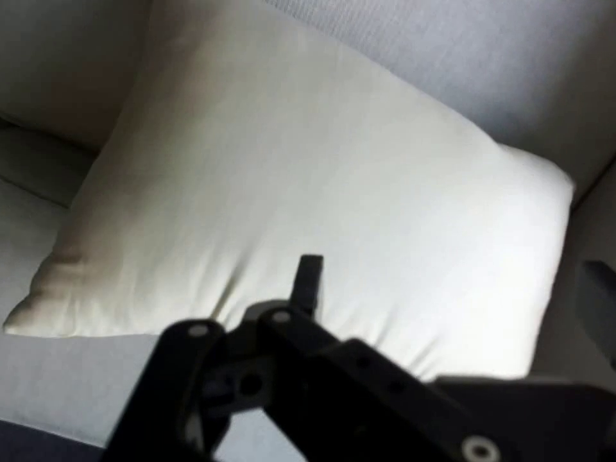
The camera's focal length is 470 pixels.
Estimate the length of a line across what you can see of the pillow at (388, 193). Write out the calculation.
Physical size ≈ 38.1 cm
Opposite edges: (95, 162), (567, 213)
Size in pixels = √((567 − 95)² + (213 − 162)²) = 475 px
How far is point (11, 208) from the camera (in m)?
0.362
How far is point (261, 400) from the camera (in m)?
0.117
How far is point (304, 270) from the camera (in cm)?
14.3
